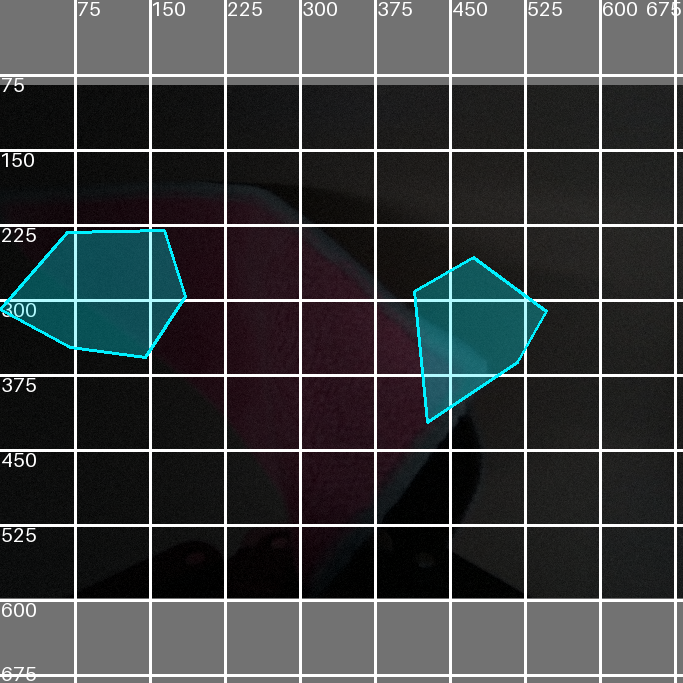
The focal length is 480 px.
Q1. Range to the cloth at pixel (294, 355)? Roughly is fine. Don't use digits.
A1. fourteen centimetres

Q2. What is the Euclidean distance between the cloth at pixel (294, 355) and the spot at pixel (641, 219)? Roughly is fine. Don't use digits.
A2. thirteen centimetres

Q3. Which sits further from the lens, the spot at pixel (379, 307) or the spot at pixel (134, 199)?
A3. the spot at pixel (134, 199)

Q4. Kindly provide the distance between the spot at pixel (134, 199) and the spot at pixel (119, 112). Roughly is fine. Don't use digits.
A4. three centimetres

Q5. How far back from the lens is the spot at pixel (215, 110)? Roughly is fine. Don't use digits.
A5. seventeen centimetres

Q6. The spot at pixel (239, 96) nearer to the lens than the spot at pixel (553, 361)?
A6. yes

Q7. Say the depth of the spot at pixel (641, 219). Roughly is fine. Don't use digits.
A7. sixteen centimetres

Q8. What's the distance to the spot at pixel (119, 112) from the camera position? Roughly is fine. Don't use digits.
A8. eighteen centimetres

